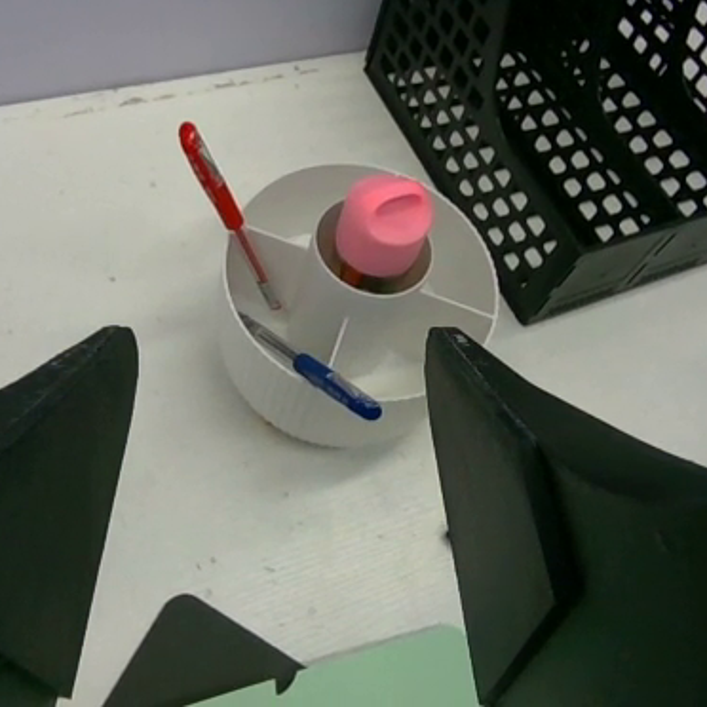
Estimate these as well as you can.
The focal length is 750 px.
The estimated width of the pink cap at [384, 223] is 1.5 inches.
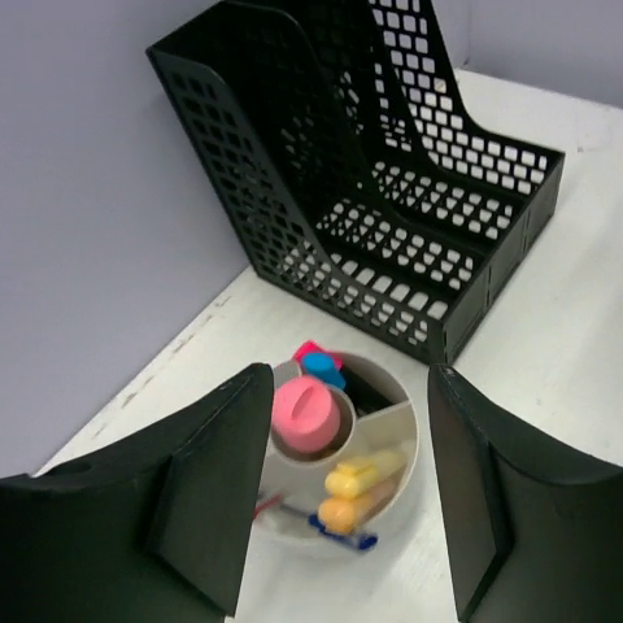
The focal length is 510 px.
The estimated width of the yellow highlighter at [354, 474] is 0.8 inches.
